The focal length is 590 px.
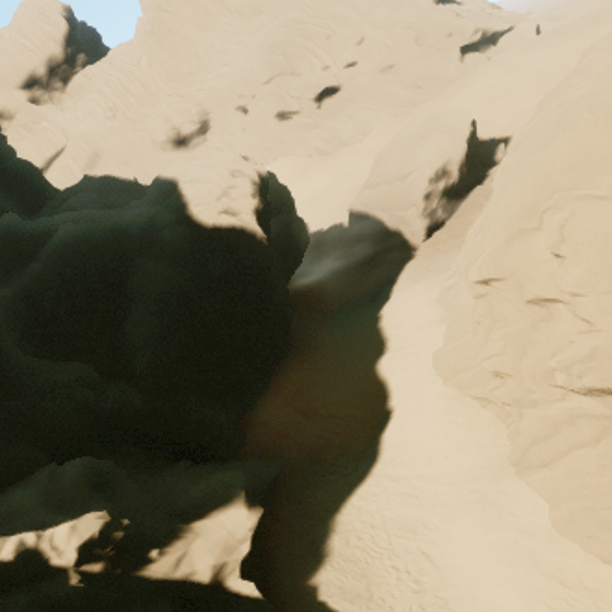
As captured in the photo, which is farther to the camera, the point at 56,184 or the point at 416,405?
the point at 56,184

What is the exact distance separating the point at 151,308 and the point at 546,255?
19958 mm

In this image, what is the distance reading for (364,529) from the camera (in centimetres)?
2166

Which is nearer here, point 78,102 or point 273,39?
point 273,39

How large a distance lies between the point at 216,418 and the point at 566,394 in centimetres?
1663

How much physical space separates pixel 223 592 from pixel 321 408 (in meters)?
12.5

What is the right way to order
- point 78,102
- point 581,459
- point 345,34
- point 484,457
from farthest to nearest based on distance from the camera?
point 78,102, point 345,34, point 484,457, point 581,459

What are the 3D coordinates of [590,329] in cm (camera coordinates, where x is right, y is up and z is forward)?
(759, -74, 1632)

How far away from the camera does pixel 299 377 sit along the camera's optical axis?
3082 centimetres

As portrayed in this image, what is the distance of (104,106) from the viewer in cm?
7577

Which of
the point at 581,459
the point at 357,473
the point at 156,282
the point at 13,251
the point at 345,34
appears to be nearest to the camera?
the point at 581,459

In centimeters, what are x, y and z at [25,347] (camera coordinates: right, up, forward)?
(-1487, -233, 3077)

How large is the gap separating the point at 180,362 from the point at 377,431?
10.5m

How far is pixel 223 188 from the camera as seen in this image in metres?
33.4

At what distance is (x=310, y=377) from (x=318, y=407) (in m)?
2.11

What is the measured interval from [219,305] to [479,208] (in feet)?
65.0

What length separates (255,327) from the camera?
104 ft

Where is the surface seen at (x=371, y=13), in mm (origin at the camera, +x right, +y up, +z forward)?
(6581, 29329, 67323)

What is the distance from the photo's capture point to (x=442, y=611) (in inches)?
677

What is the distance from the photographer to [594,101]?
16.0 m

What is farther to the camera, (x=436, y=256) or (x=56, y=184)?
(x=56, y=184)

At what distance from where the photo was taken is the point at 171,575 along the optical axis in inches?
683

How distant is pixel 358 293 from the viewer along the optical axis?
39543 mm
